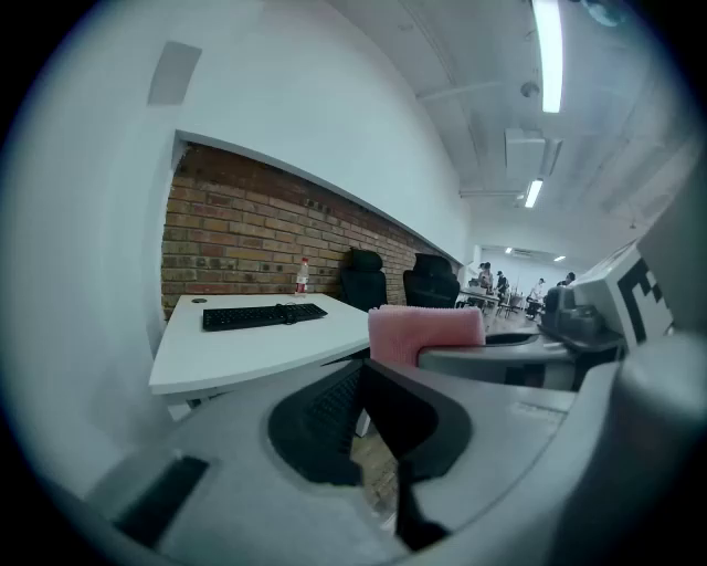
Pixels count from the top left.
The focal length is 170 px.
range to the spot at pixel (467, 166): 233 centimetres
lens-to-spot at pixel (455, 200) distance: 263 centimetres
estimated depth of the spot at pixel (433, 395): 6 centimetres
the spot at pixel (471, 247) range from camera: 386 centimetres
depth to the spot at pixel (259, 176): 71 centimetres
